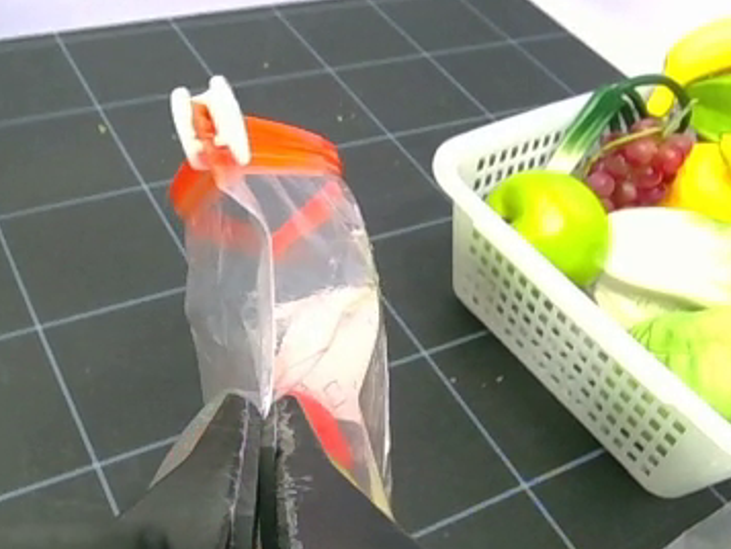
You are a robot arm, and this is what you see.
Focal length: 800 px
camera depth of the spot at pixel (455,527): 43.2 centimeters
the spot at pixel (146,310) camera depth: 49.1 centimeters
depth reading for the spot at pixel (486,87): 76.6 centimeters
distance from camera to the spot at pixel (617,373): 43.6 centimeters
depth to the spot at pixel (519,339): 50.7 centimeters
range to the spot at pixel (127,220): 54.4 centimeters
